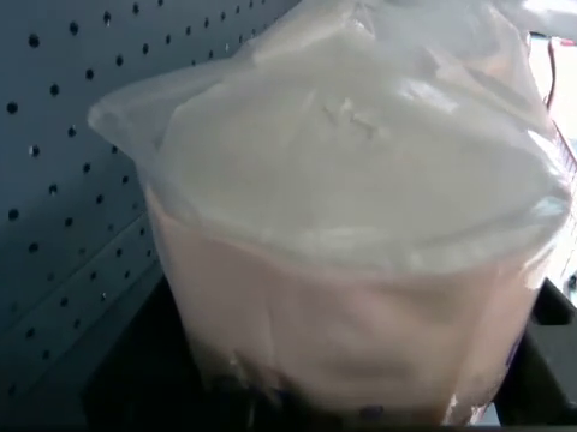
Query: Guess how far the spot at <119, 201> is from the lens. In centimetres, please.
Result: It's 28.3 centimetres away.
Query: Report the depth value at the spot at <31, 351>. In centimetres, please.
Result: It's roughly 25.0 centimetres from the lens.
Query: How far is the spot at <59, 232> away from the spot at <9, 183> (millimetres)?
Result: About 44 millimetres.
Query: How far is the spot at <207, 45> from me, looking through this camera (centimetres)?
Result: Depth: 34.3 centimetres.
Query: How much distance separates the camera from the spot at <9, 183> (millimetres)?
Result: Close to 211 millimetres.
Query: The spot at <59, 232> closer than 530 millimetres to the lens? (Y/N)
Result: Y.
